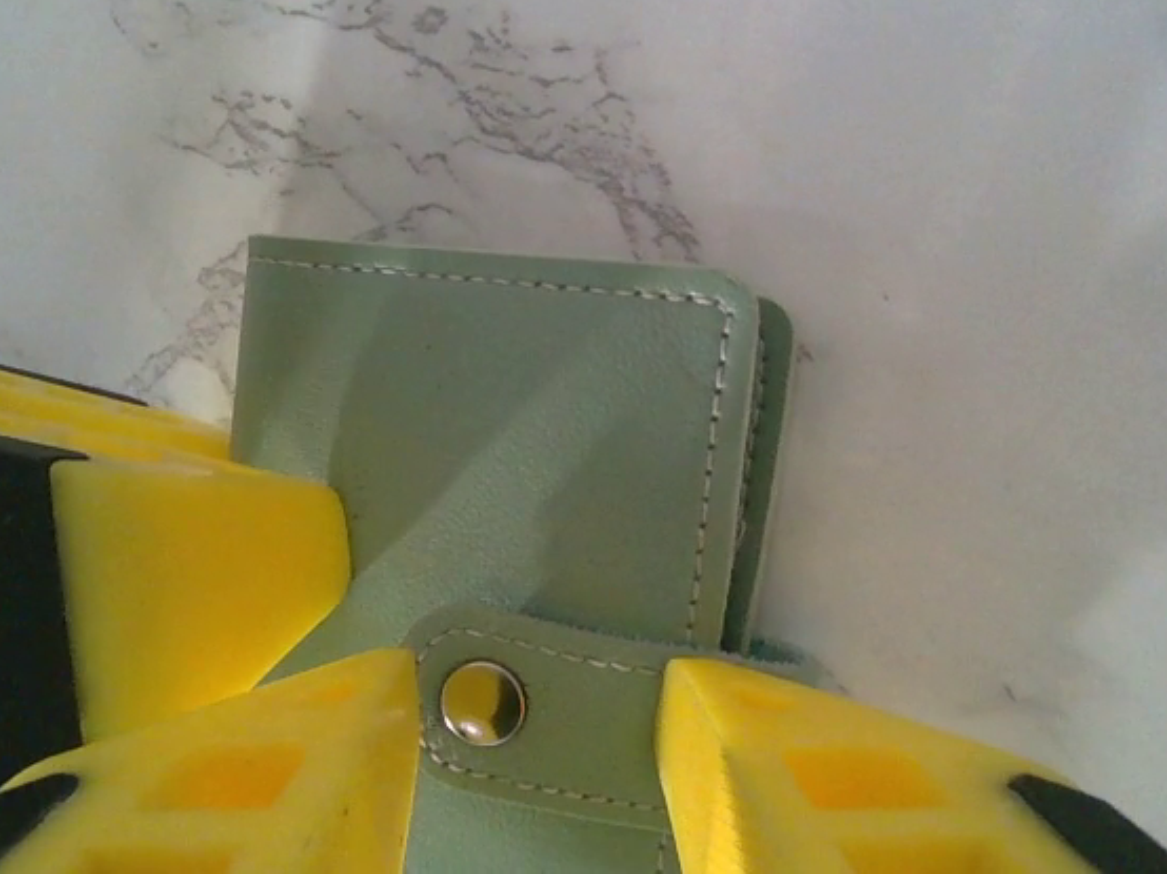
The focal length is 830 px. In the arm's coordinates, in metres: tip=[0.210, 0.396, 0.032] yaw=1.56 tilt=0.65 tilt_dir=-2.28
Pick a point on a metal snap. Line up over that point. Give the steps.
Metal snap: at (483, 704)
Where the gripper would land: (556, 688)
Gap right in the image ~ -0.009 m
Gap up in the image ~ -0.003 m
Image right, in the arm's axes = (cos(yaw), sin(yaw)) = (cos(1.56), sin(1.56)) = (0.011, 1.000)
Image up, in the arm's axes = (-sin(yaw), cos(yaw)) = (-1.000, 0.011)
Move = gap right * image right + gap up * image up = -0.009 * (0.011, 1.000) + (-0.003) * (-1.000, 0.011) = (0.003, -0.009) m
Target = tip + move = (0.210, 0.396) + (0.003, -0.009) = (0.213, 0.387) m
Length of the move = sqrt(0.003**2 + (-0.009)**2) = 0.009 m
Lined up before the move (within 0.02 m)? 0.009 < 0.02, so yes
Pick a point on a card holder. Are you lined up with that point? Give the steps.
Card holder: at (502, 420)
Where the gripper would land: (556, 688)
Gap right in the image ~ -0.007 m
Gap up in the image ~ 0.030 m
Image right, in the arm's axes = (cos(yaw), sin(yaw)) = (cos(1.56), sin(1.56)) = (0.011, 1.000)
Image up, in the arm's axes = (-sin(yaw), cos(yaw)) = (-1.000, 0.011)
Move = gap right * image right + gap up * image up = -0.007 * (0.011, 1.000) + 0.030 * (-1.000, 0.011) = (-0.030, -0.007) m
Target = tip + move = (0.210, 0.396) + (-0.030, -0.007) = (0.180, 0.389) m
Length of the move = sqrt((-0.030)**2 + (-0.007)**2) = 0.031 m
Lined up (within 0.02 m)? 0.031 >= 0.02, so no
